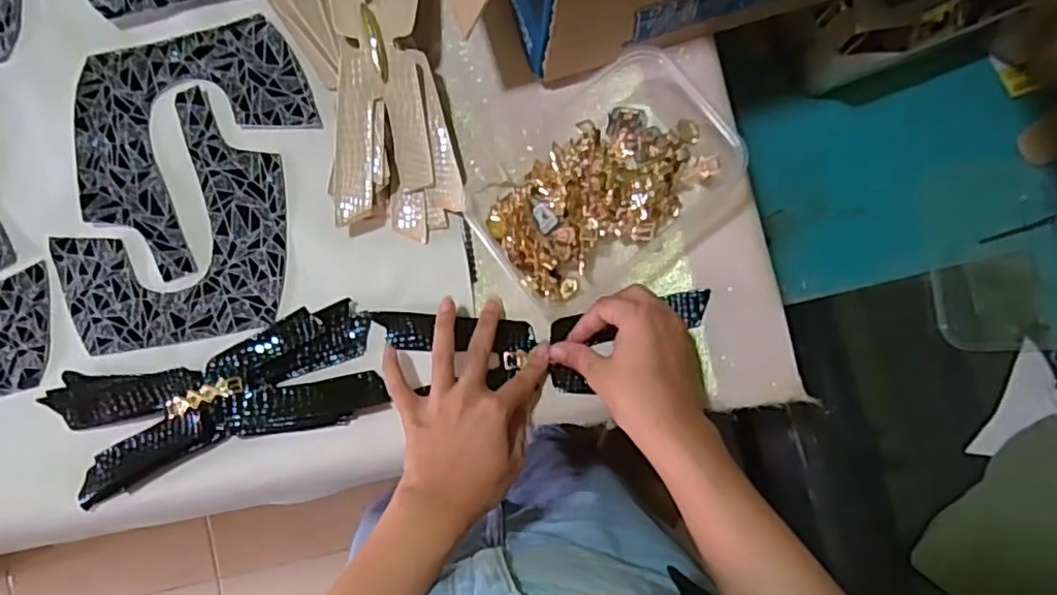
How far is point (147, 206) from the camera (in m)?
0.494
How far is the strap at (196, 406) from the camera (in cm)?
48.1
